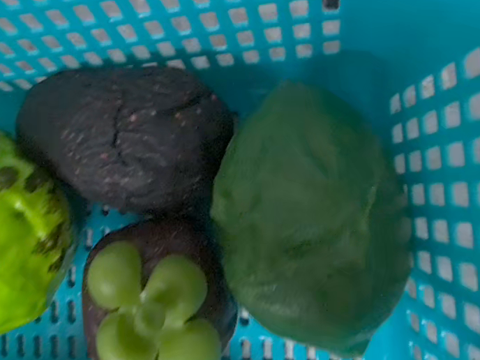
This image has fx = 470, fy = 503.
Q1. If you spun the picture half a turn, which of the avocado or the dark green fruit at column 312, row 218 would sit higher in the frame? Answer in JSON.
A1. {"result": "the dark green fruit"}

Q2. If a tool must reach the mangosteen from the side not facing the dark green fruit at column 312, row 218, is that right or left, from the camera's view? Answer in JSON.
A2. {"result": "left"}

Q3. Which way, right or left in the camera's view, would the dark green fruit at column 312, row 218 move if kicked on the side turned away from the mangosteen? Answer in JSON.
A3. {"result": "left"}

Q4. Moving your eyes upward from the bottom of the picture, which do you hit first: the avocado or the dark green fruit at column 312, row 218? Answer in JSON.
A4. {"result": "the dark green fruit"}

